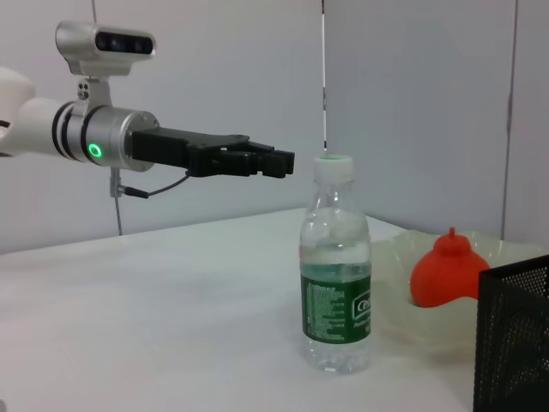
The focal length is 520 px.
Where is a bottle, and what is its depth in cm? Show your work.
Pixel: (334, 251)
Endpoints: (331, 155), (339, 371)
Size in pixels = √((339 - 331)² + (371 - 155)²) = 216 px
Physical size ≈ 17.9 cm
Depth = focal length · physical size / size in pixels = 520 · 17.9 / 216 = 43.1 cm
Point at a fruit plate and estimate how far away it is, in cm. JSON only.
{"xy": [447, 326], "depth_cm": 43.9}
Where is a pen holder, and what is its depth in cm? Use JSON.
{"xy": [511, 368], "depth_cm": 33.3}
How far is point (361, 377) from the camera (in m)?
0.430
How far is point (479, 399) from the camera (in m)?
0.363
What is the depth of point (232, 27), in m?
0.879
